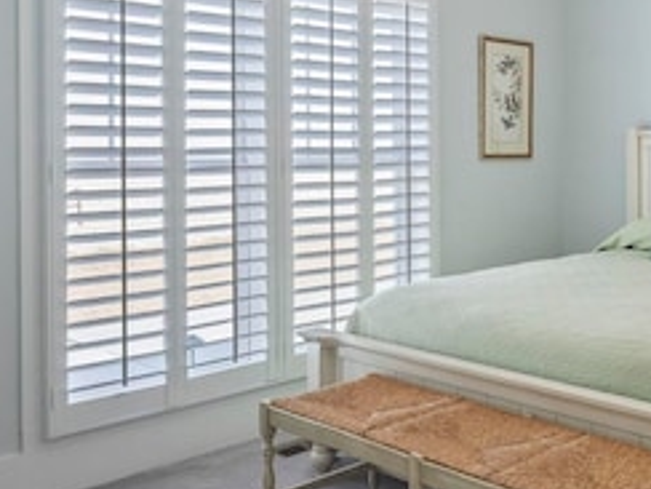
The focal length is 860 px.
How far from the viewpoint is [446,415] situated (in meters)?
2.60

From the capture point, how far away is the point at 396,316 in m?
3.15

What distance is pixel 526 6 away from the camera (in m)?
4.77

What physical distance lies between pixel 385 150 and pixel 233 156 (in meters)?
0.84

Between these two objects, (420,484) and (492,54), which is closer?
(420,484)

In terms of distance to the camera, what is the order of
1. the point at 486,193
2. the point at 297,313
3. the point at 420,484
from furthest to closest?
the point at 486,193 > the point at 297,313 > the point at 420,484

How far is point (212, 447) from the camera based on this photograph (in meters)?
3.79

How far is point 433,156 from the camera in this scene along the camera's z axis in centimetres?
437

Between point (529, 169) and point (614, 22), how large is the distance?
1.00m

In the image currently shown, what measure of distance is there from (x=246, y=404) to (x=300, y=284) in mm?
548

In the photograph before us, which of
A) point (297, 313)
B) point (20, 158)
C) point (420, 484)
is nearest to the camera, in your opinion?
point (420, 484)

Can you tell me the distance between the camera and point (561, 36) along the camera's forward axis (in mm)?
4984

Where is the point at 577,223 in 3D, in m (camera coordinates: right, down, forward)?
(1.52, -0.13, 5.00)

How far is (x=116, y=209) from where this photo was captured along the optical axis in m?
3.39

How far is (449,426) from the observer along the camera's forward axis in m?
2.50

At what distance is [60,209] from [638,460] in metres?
2.19

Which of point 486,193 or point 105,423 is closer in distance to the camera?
point 105,423

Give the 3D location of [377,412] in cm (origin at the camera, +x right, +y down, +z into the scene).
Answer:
(17, 51, 267)

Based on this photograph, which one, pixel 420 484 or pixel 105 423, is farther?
pixel 105 423

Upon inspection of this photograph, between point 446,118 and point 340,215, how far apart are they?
0.87 meters

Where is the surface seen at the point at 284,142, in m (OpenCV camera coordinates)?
(-0.16, -0.45, 3.80)

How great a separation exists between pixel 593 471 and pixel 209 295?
1941 mm

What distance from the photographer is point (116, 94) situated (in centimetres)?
335
